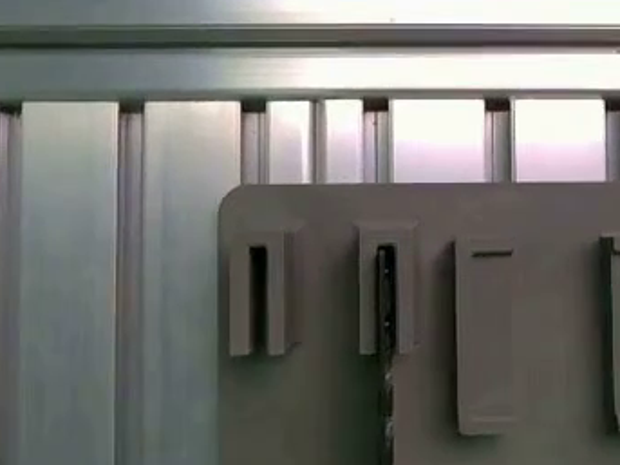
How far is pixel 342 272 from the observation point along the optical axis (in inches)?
8.81

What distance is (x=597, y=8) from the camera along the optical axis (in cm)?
22.2

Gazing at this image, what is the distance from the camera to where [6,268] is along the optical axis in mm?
239

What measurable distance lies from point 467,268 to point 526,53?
0.245ft

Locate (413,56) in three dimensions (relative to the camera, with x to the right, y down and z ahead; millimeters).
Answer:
(33, -57, 228)

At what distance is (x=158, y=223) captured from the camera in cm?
23.4

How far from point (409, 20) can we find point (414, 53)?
0.034ft

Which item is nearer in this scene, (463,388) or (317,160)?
(463,388)

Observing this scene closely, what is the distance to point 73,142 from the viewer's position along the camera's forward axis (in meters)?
0.236

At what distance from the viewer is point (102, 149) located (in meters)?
0.236

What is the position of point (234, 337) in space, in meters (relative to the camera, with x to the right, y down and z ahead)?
(-0.021, 0.029, 0.204)

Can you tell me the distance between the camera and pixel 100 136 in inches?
9.28

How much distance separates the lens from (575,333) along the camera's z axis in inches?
8.54

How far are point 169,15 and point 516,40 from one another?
112 millimetres

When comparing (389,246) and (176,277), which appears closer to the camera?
(389,246)

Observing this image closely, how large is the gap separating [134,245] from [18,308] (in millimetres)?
41

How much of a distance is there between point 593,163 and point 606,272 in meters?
0.036

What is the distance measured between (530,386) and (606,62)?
10.7 centimetres

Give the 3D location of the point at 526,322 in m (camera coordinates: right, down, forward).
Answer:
(0.067, 0.028, 0.218)

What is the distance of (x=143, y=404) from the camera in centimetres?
23.4
